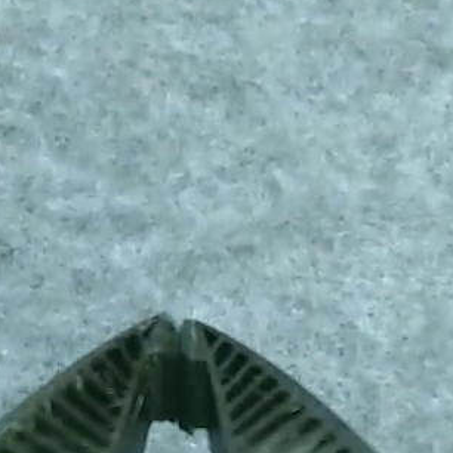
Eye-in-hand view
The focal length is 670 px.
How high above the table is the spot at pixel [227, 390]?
approximately 0.042 m
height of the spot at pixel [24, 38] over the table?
approximately 0.000 m
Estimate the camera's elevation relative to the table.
approximately 0.149 m
